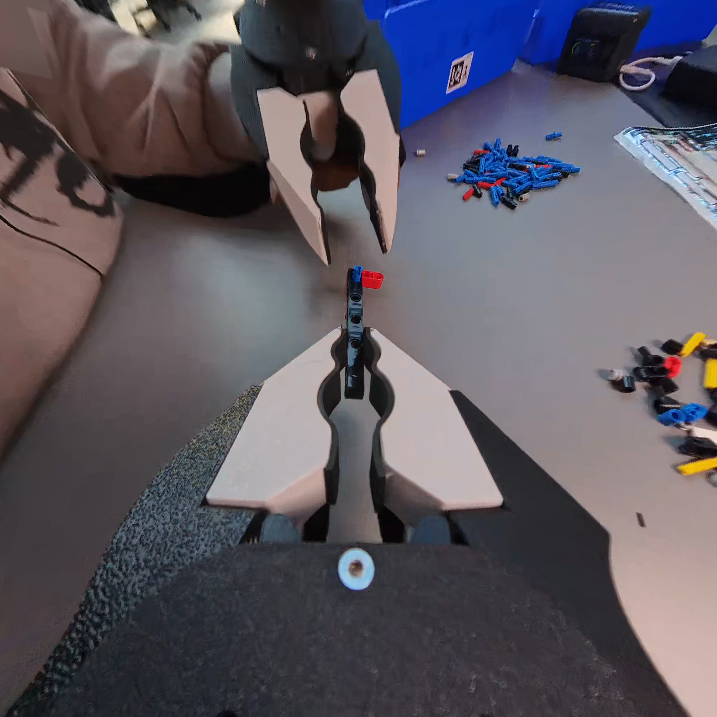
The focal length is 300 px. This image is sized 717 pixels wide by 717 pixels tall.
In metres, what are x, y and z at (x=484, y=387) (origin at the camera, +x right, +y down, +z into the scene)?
(0.078, 0.018, 0.187)

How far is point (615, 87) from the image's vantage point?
382mm

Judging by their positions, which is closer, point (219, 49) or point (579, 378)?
point (579, 378)

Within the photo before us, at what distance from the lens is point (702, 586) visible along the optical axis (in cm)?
13.4

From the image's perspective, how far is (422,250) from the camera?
253 millimetres

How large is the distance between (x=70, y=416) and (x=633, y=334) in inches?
14.60

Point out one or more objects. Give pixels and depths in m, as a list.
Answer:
- printed booklet (675, 159): 0.285 m

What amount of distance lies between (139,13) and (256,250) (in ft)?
17.213

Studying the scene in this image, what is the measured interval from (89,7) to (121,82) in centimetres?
347.9

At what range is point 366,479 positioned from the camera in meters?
0.164

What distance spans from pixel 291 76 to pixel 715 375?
30.2 cm

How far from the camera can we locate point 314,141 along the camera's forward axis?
206mm

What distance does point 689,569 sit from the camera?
0.137 metres

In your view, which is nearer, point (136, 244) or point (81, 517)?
point (81, 517)

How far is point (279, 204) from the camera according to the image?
0.981 feet

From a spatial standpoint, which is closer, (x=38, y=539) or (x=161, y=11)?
(x=38, y=539)

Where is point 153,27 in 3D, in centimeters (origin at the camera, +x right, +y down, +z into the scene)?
(-215.6, -348.8, 316.6)

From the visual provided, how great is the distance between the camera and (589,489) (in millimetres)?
156
